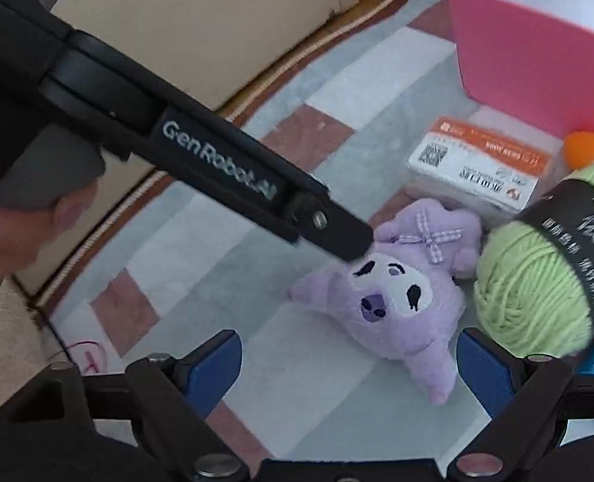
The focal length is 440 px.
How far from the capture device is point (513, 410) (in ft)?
0.223

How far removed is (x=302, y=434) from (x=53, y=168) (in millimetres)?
191

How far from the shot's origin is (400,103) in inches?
13.38

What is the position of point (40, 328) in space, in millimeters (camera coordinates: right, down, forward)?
(-229, 77, 341)

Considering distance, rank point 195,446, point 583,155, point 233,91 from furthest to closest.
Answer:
1. point 233,91
2. point 583,155
3. point 195,446

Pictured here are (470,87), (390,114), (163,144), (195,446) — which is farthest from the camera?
(390,114)

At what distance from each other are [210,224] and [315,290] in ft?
0.405

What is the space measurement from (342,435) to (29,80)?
22.2 cm

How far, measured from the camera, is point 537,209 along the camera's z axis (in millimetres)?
192

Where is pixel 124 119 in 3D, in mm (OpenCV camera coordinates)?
(-45, -31, 105)

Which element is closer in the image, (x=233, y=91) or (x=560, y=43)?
(x=560, y=43)

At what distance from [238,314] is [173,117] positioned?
19.7 centimetres

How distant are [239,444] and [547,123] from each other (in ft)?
0.978

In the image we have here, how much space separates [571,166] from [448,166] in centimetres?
8.7

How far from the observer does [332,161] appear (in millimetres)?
330

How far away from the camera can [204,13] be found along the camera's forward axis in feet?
1.121

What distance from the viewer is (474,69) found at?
0.287 m

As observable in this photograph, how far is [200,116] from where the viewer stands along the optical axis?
11.1 cm

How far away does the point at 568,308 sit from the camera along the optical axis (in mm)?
167

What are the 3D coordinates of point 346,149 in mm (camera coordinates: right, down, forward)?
(37, -70, 331)

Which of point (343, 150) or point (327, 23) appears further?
point (327, 23)

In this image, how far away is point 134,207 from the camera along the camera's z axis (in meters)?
0.377

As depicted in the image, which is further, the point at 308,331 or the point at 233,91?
the point at 233,91
